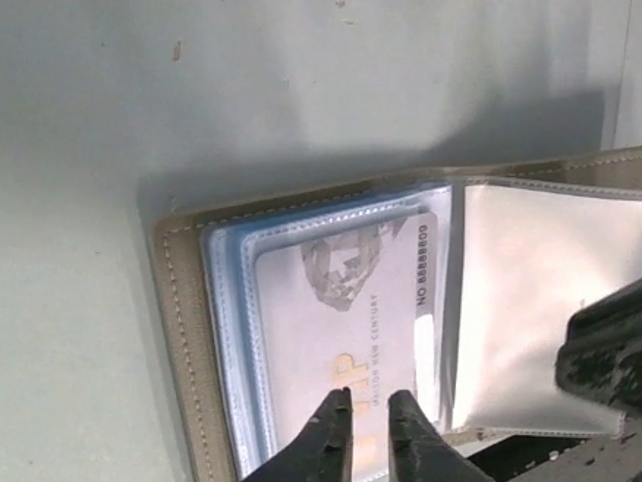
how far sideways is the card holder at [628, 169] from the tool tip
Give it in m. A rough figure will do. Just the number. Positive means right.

0.09

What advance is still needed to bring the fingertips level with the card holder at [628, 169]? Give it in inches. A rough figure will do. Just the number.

4

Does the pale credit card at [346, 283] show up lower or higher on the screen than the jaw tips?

higher

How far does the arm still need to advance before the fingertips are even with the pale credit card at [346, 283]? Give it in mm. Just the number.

36

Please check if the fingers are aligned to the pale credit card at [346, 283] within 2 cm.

yes

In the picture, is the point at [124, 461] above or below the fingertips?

below

